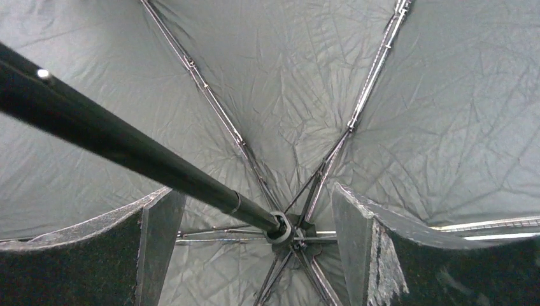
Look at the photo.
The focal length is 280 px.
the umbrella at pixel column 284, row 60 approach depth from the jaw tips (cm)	18
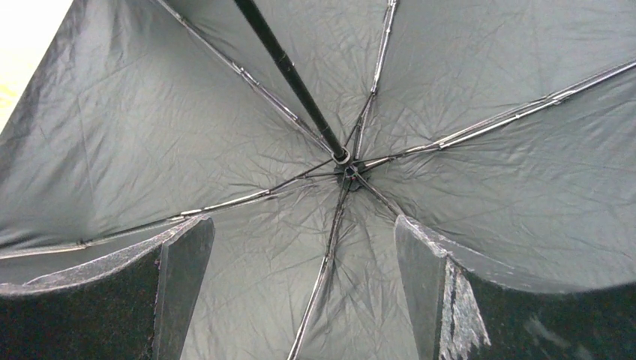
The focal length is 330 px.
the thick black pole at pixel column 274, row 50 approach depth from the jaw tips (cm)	10
